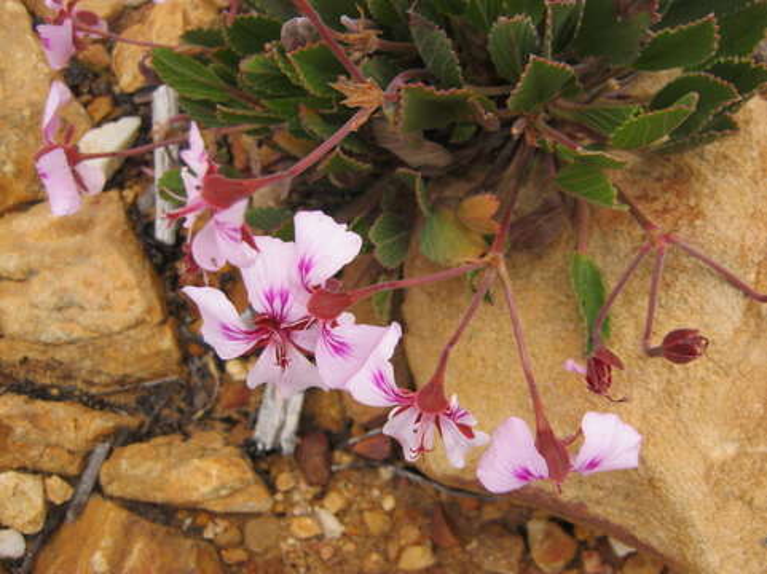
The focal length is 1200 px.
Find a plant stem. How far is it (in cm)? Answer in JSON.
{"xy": [416, 279], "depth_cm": 27.7}
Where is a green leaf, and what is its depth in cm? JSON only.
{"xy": [589, 294], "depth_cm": 31.8}
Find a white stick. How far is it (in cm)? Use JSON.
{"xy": [163, 160], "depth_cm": 40.0}
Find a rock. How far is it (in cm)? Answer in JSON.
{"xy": [185, 474], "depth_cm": 36.4}
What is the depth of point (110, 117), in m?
0.421
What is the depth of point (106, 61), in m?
0.430
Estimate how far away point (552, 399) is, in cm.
33.6
